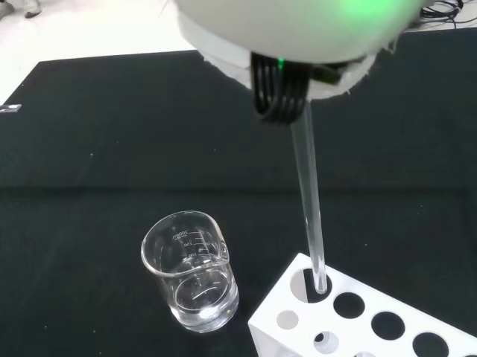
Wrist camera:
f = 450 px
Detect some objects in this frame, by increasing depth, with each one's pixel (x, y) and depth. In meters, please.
white test tube rack: [285, 324], 0.329 m
glass beaker: [186, 252], 0.434 m

